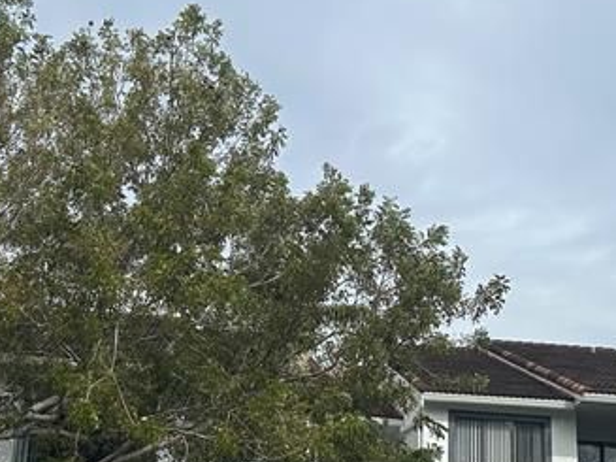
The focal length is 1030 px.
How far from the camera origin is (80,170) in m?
13.8

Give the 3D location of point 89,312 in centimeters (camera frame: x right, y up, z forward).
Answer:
(-277, -105, 1325)

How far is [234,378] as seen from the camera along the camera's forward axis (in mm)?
13920

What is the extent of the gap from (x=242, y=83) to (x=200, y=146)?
2298mm

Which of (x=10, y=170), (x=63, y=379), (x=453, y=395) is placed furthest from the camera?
(x=453, y=395)

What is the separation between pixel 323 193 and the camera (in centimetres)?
1589

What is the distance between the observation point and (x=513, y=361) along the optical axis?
28336mm

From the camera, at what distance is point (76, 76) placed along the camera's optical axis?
1647 centimetres

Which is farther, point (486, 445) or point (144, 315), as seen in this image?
point (486, 445)

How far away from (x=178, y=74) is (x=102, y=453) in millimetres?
7293

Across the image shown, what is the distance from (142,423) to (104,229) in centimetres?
265

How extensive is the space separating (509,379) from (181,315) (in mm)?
13623

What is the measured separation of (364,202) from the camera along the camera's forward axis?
16.6 m

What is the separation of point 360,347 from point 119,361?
381 cm

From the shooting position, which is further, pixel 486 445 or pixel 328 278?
pixel 486 445

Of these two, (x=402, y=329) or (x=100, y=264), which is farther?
(x=402, y=329)

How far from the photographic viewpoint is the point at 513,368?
2693 centimetres

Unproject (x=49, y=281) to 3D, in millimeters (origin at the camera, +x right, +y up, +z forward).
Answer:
(-3394, -695, 13833)

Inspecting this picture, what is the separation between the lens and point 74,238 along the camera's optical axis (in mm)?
13661

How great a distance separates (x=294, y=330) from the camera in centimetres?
1562

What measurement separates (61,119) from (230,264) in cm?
328

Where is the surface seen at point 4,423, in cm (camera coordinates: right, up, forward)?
(-416, -265, 1421)

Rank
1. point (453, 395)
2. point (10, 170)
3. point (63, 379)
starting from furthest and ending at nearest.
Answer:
point (453, 395) > point (10, 170) > point (63, 379)
